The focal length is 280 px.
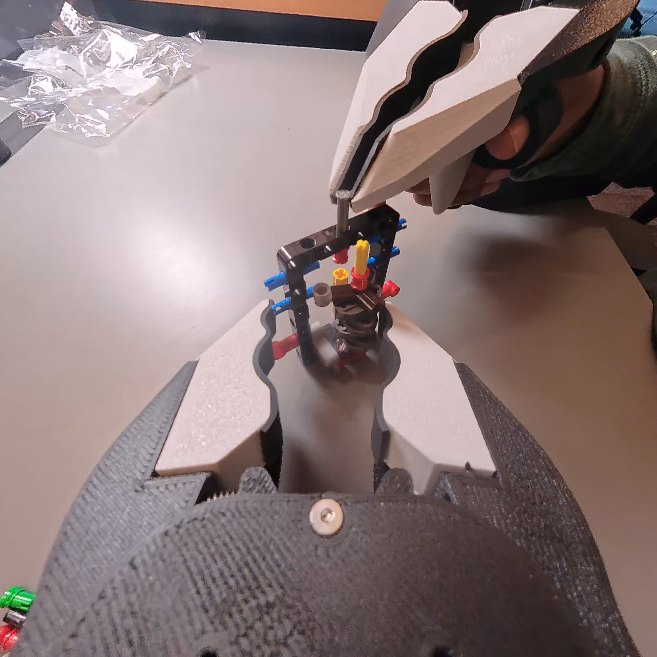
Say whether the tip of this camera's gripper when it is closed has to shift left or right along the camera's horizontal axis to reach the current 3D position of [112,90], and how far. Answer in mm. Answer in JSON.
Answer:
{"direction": "left", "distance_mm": 248}

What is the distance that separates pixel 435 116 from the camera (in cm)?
9.1

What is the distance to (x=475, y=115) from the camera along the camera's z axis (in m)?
0.09

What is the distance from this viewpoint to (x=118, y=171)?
0.863 feet

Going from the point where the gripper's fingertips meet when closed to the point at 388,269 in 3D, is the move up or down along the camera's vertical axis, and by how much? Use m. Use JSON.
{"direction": "up", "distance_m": 0.032}

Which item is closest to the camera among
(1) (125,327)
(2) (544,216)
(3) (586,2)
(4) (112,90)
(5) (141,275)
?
(3) (586,2)

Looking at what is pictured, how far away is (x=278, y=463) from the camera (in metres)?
0.14

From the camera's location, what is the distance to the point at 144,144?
28.7cm

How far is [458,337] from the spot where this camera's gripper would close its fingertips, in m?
0.10

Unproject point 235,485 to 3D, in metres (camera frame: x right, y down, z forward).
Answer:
(-0.023, 0.038, 0.067)

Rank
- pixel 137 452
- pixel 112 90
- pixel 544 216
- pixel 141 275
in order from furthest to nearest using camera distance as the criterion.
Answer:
pixel 112 90
pixel 544 216
pixel 141 275
pixel 137 452

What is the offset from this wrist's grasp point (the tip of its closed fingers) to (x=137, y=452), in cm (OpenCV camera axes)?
(-4.5, 4.3, -8.8)

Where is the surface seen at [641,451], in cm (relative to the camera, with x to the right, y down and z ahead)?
(17.8, 7.0, 15.6)

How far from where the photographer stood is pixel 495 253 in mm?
231

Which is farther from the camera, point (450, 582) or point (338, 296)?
point (338, 296)

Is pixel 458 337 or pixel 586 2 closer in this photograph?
pixel 586 2

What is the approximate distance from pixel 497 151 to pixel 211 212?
0.706ft

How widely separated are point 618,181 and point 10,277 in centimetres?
52.1

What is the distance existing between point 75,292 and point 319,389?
185 mm

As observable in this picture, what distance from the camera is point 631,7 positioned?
3.64 inches

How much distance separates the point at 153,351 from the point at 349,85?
1.405 ft

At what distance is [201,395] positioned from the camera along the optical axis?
0.260 feet

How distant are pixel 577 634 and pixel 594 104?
0.851ft

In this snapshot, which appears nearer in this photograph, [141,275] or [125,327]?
[125,327]

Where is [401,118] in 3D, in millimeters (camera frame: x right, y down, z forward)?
(25, -70, 93)

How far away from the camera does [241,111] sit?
0.33 meters

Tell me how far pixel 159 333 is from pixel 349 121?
0.16 m
